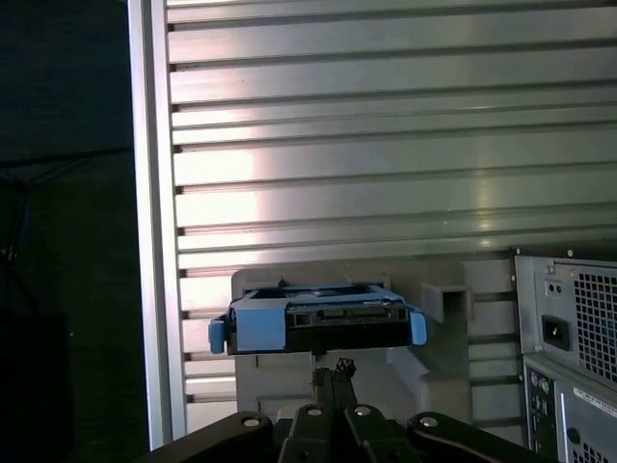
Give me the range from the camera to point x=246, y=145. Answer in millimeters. around 365 mm
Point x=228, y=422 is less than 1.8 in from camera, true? nope
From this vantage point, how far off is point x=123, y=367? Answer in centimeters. around 115.3 cm
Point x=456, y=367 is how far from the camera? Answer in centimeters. around 35.5 cm
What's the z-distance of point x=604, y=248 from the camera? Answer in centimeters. around 24.5 cm
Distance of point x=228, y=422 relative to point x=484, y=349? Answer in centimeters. around 32.2 cm
